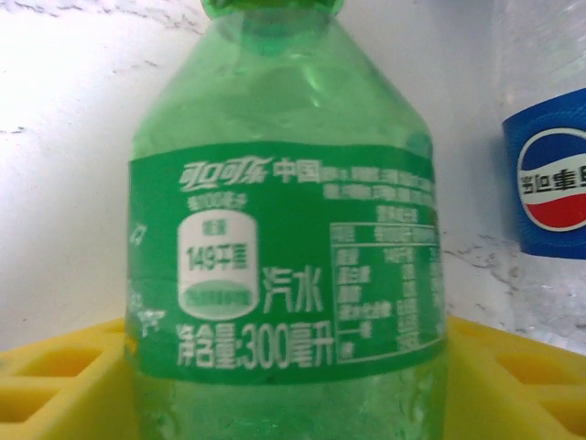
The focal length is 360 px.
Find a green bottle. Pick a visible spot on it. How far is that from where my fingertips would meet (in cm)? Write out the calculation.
Where the fingertips would meet: at (295, 330), depth ~ 9.5 cm
Green bottle: at (286, 315), depth ~ 5.9 cm
Ahead = object depth - fingertip depth = 5.9 - 9.5 = -3.6 cm
Right of the fingertips ~ -0.2 cm
Down from the fingertips ~ -1.4 cm
Total distance = sqrt(ahead**2 + right**2 + down**2) = sqrt((-3.6)**2 + (-0.2)**2 + (-1.4)**2) = 3.9 cm
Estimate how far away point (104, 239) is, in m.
0.10
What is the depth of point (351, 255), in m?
0.06
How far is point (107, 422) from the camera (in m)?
0.07
